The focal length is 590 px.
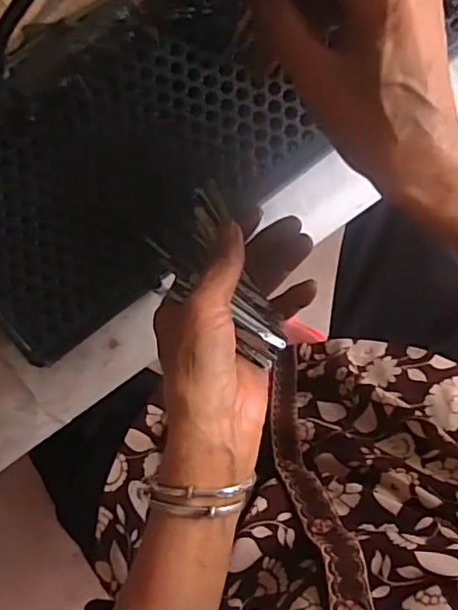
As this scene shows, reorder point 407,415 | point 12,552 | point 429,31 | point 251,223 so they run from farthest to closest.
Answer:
point 12,552, point 407,415, point 251,223, point 429,31

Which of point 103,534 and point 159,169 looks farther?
point 103,534

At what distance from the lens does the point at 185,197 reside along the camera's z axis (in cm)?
38.2

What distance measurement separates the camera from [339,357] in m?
0.52

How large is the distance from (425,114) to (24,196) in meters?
0.24

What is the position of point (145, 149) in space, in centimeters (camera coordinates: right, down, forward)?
(-5.1, -9.3, 38.8)

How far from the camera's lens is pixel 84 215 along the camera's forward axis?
1.269 ft

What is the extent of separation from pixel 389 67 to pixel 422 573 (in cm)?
25.0

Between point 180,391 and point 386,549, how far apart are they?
15.1 centimetres

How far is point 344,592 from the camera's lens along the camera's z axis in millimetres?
306

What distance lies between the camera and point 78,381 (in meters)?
0.45

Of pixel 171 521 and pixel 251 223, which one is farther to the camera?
pixel 251 223

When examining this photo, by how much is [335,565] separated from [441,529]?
0.245ft

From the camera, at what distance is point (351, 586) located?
308 mm

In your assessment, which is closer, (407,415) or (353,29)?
(353,29)

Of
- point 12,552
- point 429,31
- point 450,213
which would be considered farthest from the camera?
point 12,552

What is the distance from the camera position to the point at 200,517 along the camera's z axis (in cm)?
30.4

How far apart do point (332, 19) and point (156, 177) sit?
15.3cm

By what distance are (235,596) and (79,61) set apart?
34.7cm

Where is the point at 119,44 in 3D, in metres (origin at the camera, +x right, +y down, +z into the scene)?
(-0.065, -0.153, 0.384)

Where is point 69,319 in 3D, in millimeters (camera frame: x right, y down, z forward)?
(-100, 12, 377)

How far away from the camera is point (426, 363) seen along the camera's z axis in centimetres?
49.9

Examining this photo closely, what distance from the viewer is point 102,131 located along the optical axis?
1.273 ft
